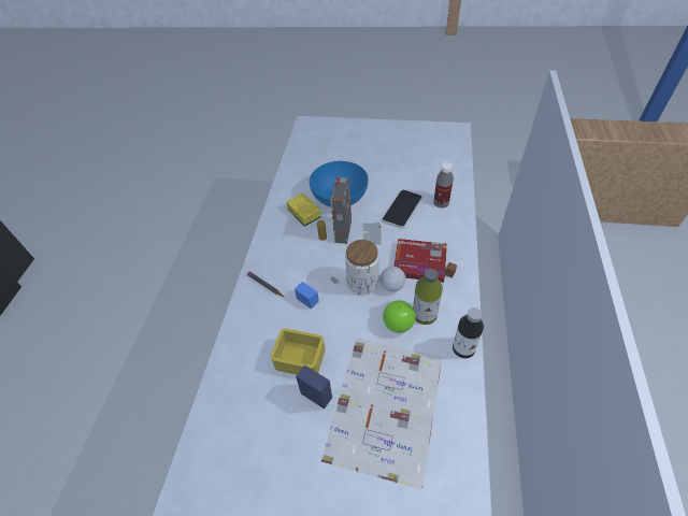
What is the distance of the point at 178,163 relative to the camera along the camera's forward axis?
258.0 centimetres

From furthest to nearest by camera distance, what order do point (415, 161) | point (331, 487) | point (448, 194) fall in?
point (415, 161)
point (448, 194)
point (331, 487)

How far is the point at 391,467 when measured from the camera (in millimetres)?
931

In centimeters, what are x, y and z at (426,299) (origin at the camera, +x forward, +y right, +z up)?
(105.7, 19.0, -9.6)

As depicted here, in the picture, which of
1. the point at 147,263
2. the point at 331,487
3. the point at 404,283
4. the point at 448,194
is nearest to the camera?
the point at 331,487

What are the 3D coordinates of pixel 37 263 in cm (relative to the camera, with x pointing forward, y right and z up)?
(214.9, -144.1, -2.8)

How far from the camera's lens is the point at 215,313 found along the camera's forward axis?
1921 millimetres

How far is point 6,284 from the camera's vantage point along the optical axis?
198.2cm

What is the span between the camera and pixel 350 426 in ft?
3.242

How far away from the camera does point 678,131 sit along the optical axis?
5.994 feet

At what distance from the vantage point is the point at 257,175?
2481 millimetres

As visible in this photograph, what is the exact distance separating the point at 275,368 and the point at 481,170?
1.765 m

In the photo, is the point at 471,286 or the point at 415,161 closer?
the point at 471,286

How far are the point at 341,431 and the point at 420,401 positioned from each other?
187mm

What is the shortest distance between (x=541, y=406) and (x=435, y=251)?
54.7 centimetres

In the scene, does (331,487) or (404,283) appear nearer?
(331,487)

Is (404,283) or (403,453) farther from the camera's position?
(404,283)

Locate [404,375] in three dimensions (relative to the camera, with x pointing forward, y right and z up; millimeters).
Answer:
(1056, 140, -272)

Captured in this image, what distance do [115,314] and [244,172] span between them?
0.998 meters

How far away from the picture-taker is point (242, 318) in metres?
1.178

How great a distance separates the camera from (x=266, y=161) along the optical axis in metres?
2.554

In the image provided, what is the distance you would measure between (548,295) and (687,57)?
5.771ft

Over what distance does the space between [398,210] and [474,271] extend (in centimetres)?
30.3
